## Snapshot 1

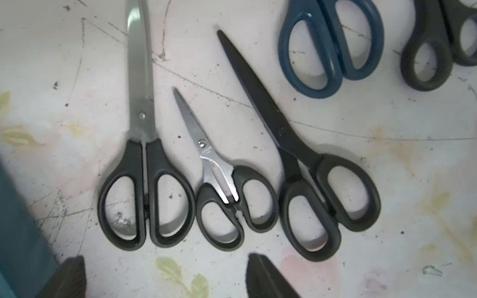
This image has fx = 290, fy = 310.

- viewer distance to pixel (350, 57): 20 cm
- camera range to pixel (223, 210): 21 cm
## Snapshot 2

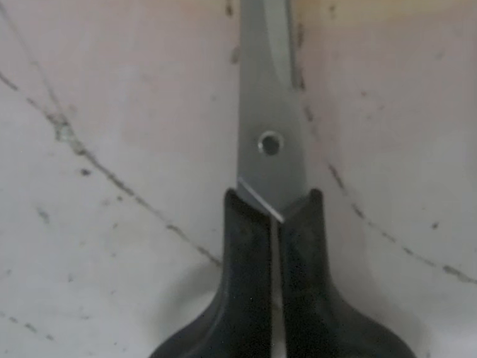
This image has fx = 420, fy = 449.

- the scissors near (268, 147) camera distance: 8 cm
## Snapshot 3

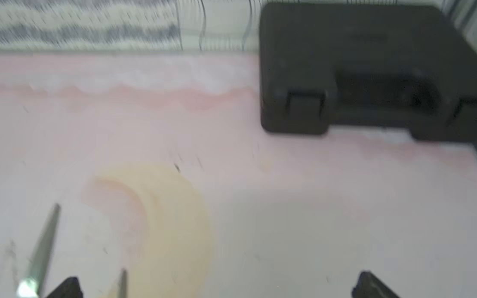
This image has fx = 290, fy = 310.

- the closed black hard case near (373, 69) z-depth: 30 cm
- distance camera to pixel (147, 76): 37 cm
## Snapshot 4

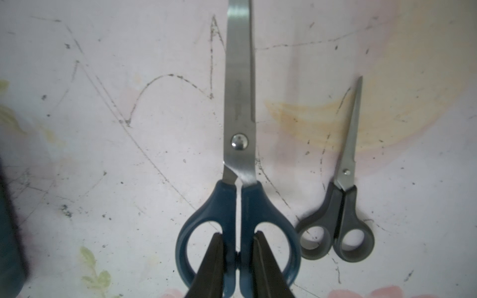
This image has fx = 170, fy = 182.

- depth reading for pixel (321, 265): 15 cm
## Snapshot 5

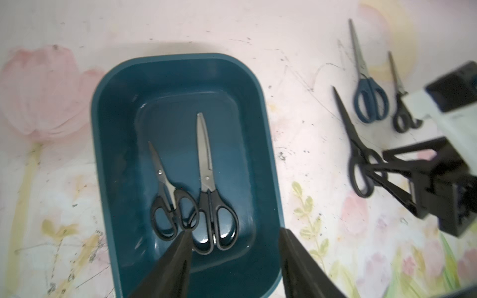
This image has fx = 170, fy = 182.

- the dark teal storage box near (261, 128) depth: 19 cm
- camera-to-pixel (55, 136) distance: 20 cm
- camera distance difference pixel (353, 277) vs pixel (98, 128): 12 cm
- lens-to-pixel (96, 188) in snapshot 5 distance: 20 cm
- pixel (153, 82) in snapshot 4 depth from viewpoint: 13 cm
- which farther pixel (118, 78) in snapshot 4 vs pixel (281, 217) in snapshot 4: pixel (118, 78) in snapshot 4
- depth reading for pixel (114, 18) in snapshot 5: 21 cm
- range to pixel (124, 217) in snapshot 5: 17 cm
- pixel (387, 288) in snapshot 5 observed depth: 28 cm
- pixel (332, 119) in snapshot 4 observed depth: 12 cm
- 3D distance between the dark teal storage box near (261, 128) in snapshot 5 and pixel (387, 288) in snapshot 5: 34 cm
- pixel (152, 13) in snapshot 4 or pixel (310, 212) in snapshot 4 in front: pixel (152, 13) in snapshot 4
